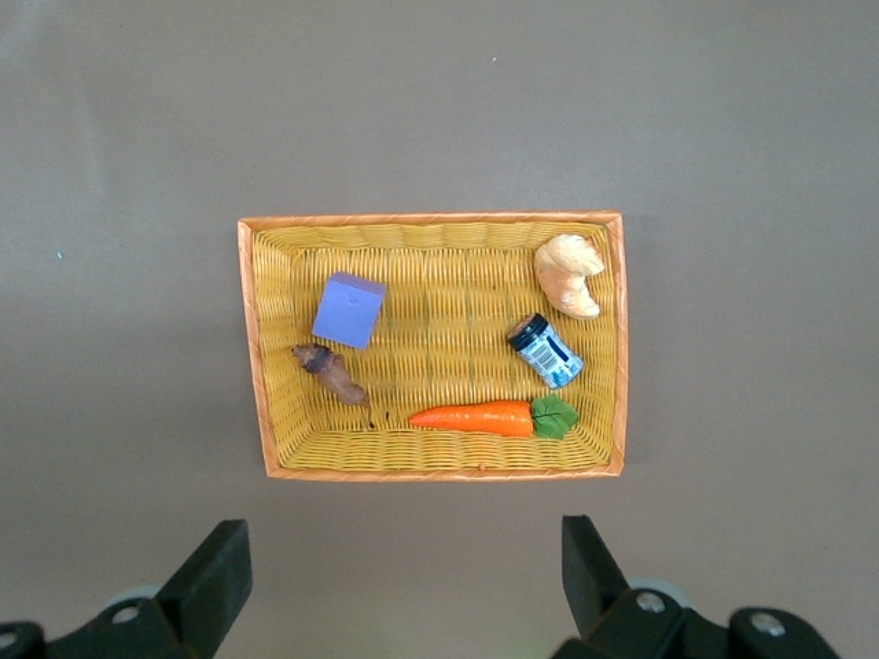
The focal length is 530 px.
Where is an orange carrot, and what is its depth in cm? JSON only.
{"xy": [501, 418], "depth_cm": 60.3}
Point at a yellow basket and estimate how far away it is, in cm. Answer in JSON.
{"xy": [456, 271], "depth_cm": 59.7}
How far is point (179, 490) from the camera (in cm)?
64.9
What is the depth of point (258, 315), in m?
0.56
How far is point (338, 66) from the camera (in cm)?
57.1
